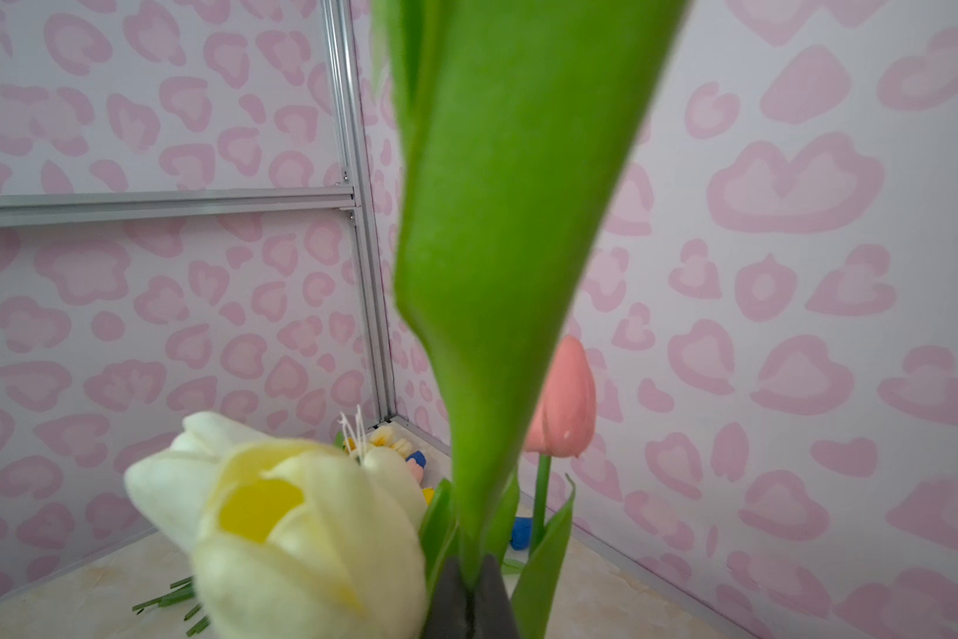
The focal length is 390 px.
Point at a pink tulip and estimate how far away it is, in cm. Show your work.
Position in the image: (561, 431)
Edge pixels: (553, 456), (586, 356)
Size in pixels = √((586 − 553)² + (456 − 356)²) = 105 px
Real size ≈ 3.9 cm
Depth = focal length × real size ÷ size in pixels = 390 × 3.9 ÷ 105 = 14.5 cm
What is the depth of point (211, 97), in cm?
54.3
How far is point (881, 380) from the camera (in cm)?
27.8
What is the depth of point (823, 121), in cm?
27.1
